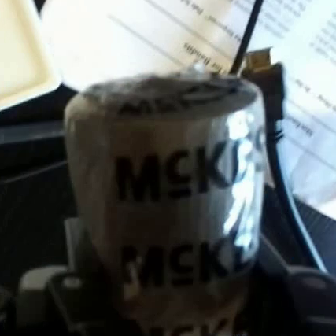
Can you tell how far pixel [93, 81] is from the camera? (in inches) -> 11 inches.
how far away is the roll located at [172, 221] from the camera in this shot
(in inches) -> 5 inches.
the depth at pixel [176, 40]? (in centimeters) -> 29 centimeters.
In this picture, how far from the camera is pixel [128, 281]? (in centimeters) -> 13 centimeters.
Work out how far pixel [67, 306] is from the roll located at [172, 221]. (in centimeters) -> 3 centimeters.
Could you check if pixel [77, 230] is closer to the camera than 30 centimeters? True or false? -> True.
